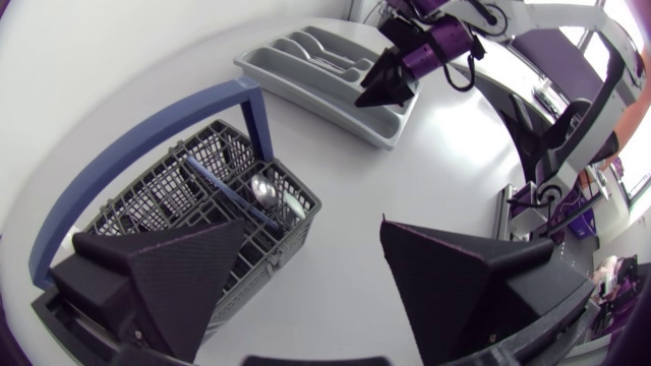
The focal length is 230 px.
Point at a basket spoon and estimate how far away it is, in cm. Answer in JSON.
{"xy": [267, 190], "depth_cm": 17.1}
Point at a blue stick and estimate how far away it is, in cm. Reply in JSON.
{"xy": [226, 190], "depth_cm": 17.8}
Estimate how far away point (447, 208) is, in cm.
34.4
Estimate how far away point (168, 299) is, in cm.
4.7
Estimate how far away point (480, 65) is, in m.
0.824
